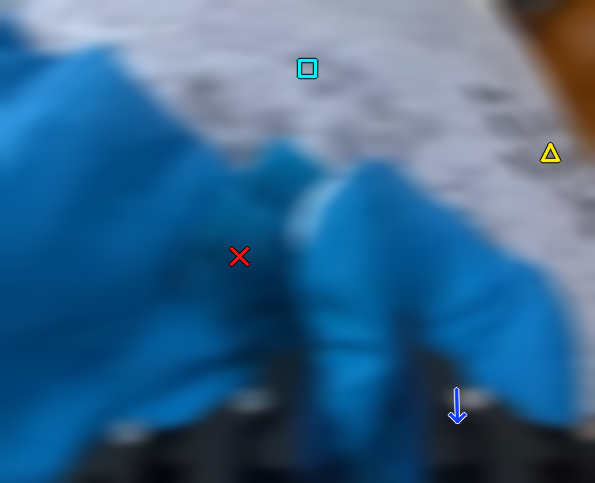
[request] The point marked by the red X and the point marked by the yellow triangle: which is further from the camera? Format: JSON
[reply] {"answer": "point marked by the yellow triangle"}
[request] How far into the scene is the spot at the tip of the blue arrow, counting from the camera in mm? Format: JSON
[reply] {"answer_mm": 72}
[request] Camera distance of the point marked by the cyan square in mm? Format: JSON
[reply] {"answer_mm": 177}
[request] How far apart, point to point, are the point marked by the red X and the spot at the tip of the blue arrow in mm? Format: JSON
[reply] {"answer_mm": 77}
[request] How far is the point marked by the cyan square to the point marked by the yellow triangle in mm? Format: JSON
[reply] {"answer_mm": 187}
